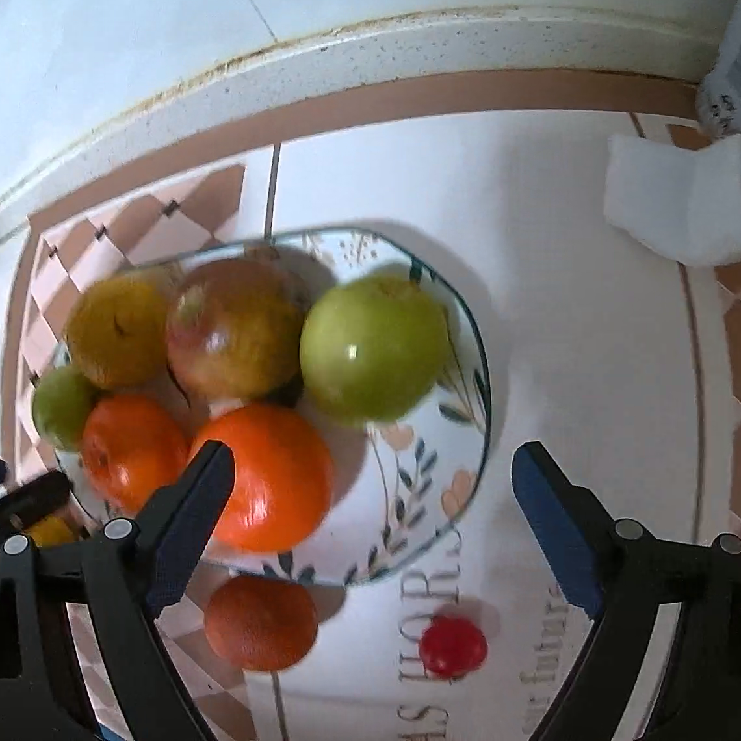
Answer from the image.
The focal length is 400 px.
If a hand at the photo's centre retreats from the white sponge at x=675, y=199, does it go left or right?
Left
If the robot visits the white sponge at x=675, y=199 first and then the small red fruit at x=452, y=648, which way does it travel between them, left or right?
Left
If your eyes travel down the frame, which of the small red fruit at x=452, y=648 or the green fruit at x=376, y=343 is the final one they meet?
The small red fruit
